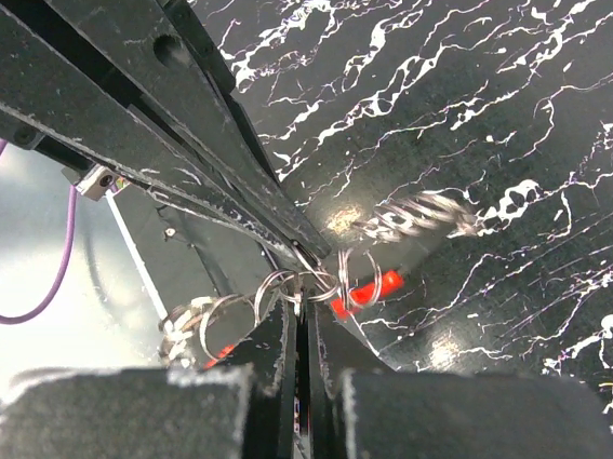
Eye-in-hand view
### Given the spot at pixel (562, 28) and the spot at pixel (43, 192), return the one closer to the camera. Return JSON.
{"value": "spot at pixel (562, 28)"}

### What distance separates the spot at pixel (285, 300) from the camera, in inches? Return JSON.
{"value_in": 4.9}

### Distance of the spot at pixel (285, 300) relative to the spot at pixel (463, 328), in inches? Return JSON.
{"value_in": 11.3}

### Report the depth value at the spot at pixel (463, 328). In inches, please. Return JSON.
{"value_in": 14.3}

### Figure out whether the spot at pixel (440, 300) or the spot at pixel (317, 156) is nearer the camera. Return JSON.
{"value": "spot at pixel (440, 300)"}

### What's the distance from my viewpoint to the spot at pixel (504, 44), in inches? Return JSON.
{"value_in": 16.0}

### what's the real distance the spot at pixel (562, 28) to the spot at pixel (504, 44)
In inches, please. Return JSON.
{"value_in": 2.1}

